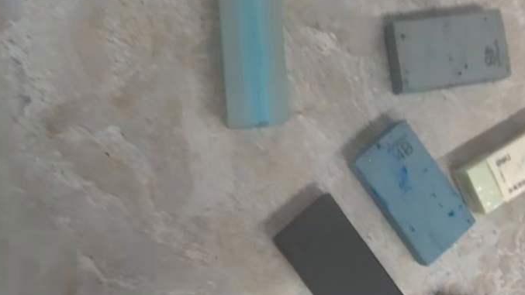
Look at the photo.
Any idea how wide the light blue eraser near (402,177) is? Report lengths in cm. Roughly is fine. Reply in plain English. For the light blue eraser near (402,177), the width is 3 centimetres.
